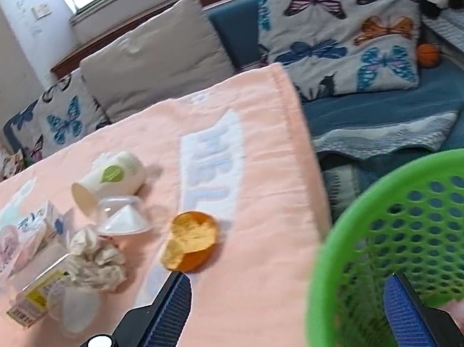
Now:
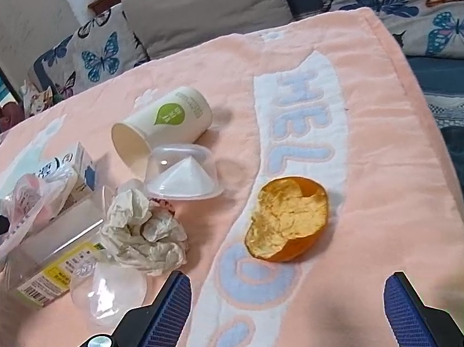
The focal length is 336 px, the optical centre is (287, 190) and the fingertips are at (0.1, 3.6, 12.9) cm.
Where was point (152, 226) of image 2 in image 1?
[100, 254]
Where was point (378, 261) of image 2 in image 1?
[250, 265]
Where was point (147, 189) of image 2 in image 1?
[97, 230]
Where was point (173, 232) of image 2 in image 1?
[115, 257]
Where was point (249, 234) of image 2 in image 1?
[164, 255]
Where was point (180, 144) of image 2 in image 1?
[121, 195]
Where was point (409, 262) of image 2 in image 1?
[272, 262]
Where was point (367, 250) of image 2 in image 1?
[243, 258]
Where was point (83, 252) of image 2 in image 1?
[55, 279]
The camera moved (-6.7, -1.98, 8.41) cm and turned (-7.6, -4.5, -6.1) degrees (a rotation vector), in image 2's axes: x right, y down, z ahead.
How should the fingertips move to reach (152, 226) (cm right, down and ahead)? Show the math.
Same point in image 1: (100, 254)
Lens distortion: too large to triangulate
Depth ≈ 21.2 cm
Right of the camera ≈ -9.1 cm
Down from the camera ≈ 2.4 cm
Offset = (right, down, depth) - fingertips = (-9.1, 2.4, 21.2) - (0.1, 3.6, 12.9) = (-9.2, -1.2, 8.3) cm
Between the fingers? no
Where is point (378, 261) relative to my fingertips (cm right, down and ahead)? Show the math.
Same point in image 1: (250, 265)
Lens distortion: small
Corrected for the turn = (250, 265) rotated by (7.6, 4.5, 6.1) degrees = (272, 216)
Disparity in x = 272 - 378 = -106 px
Pixels from centre = 272 - 287 = -15 px
Depth = (focal length × move right - pixels from centre × move ahead) / disparity = (336 × (-6.7) - (-15) × 8.41) / (-106) = (-2251.2 - (-126.15)) / (-106) = -2125.05 / (-106) = 20.0 cm
Right of the camera ≈ 5.6 cm
Down from the camera ≈ 4.4 cm
Offset = (right, down, depth) - fingertips = (5.6, 4.4, 20.0) - (0.1, 3.6, 12.9) = (5.5, 0.8, 7.1) cm
Between the fingers? no
